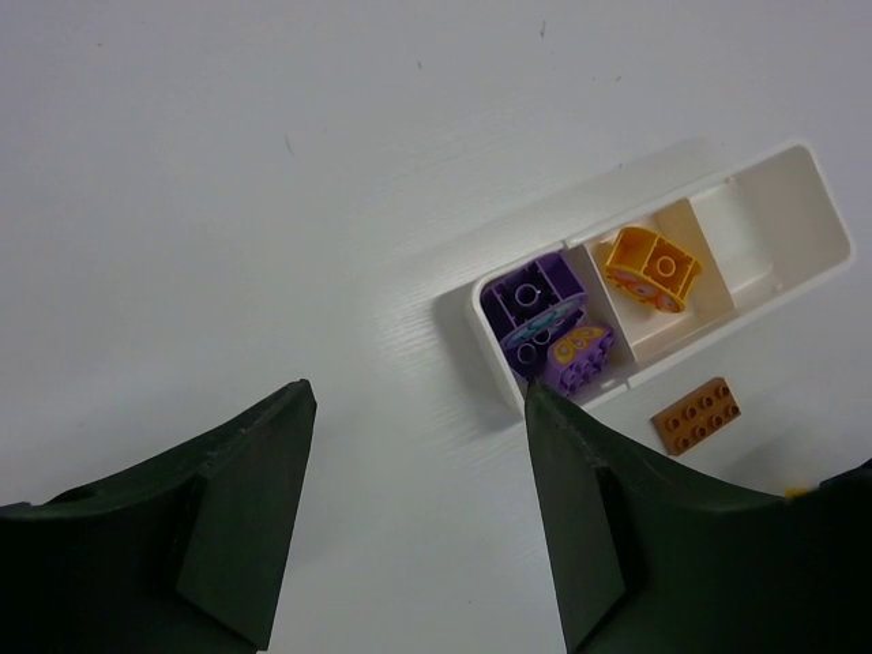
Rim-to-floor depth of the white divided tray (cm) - 5.7 centimeters
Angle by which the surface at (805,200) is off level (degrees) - 83 degrees
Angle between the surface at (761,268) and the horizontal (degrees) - 2 degrees
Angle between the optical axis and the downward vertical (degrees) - 12 degrees
